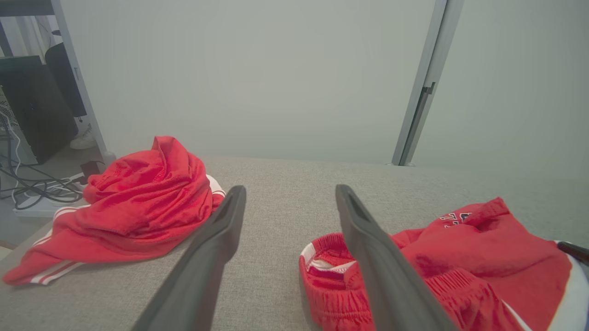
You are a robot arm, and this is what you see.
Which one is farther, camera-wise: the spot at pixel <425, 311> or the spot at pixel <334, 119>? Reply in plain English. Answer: That would be the spot at pixel <334, 119>.
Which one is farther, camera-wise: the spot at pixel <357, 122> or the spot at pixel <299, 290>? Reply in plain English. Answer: That would be the spot at pixel <357, 122>.
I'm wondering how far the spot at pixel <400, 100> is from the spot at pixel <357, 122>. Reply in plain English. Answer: I get 5 inches.
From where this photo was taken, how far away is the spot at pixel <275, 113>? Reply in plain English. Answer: Approximately 26 inches.
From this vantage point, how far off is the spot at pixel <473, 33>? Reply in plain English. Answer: Maybe 22 inches.
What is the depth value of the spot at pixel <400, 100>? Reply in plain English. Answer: Maybe 25 inches.
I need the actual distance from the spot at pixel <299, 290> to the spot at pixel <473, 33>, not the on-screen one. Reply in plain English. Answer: Estimated: 29 inches.
